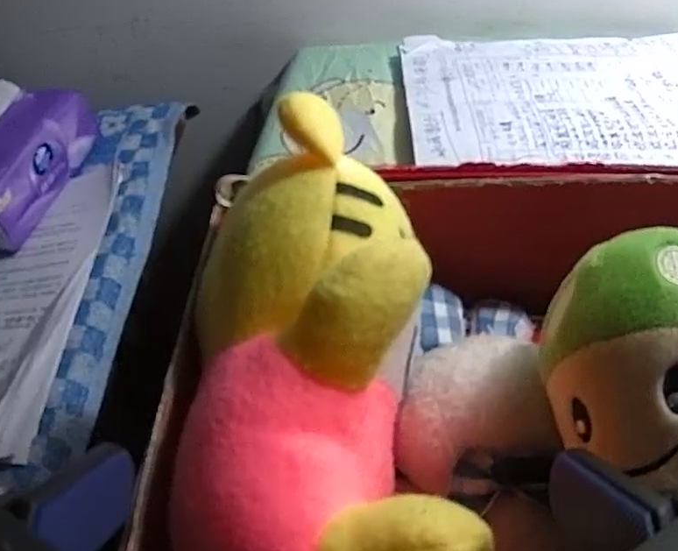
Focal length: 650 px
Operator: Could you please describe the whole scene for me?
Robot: Several soft toys sit together in a box with a red interior, including a yellow and pink one and one with a green top and a smiling face. Papers with writing lie behind the box, and to the left there is a purple package and more papers on a blue and white checked cloth. The two dark tips of a gripper show at the bottom of the view.
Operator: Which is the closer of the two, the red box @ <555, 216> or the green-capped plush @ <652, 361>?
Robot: the green-capped plush
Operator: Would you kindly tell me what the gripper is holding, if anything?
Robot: Nothing, it appears empty.
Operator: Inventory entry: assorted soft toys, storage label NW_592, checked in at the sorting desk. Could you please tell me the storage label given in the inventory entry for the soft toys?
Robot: The storage label for the soft toys is NW_592.
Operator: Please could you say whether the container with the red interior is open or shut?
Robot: It is open.
